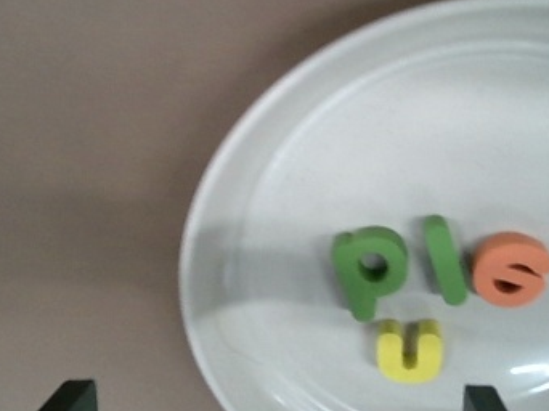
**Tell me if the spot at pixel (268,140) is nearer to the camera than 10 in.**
Yes

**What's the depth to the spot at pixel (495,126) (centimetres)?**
About 18.9 cm

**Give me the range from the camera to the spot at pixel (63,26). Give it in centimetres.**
About 19.6 cm

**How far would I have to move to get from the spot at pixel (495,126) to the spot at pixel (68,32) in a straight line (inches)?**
About 5.4 in

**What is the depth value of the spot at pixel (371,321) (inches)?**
About 9.0 in

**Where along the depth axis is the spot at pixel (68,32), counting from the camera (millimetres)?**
About 197 mm

